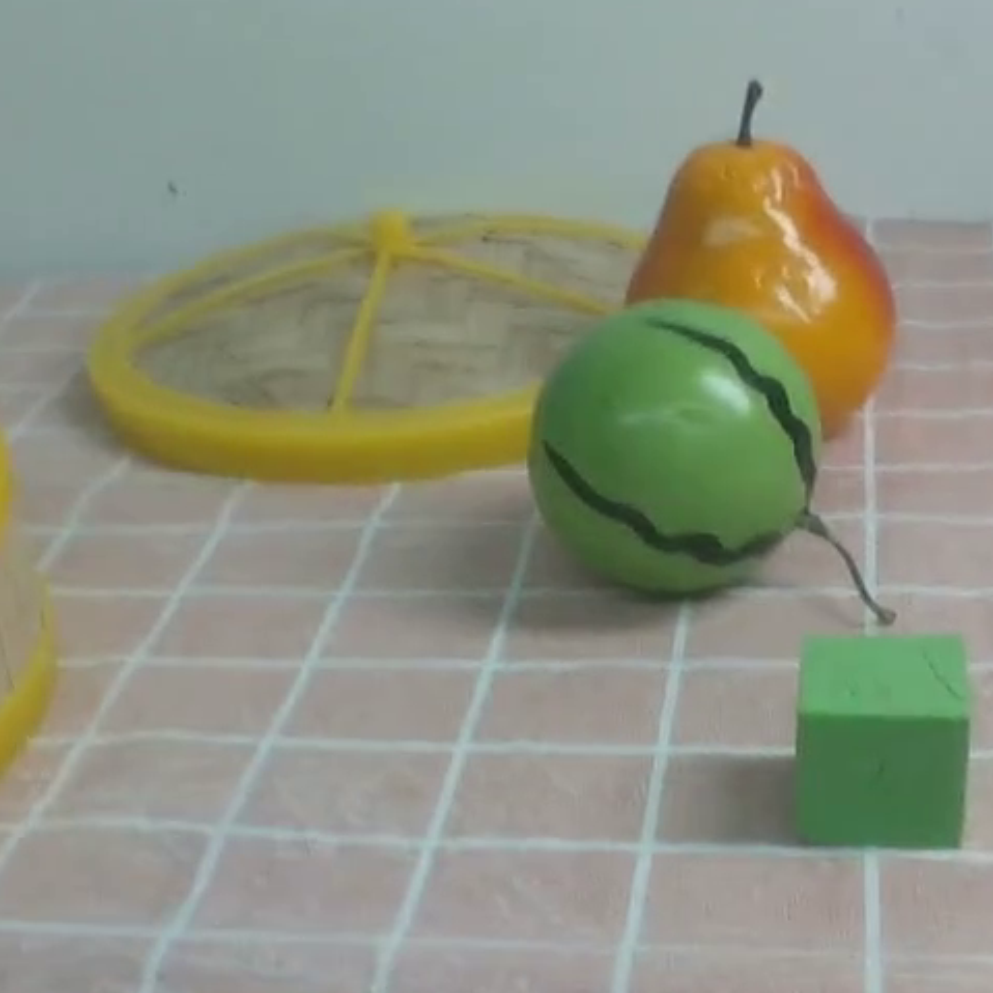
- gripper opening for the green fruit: 2.9 in
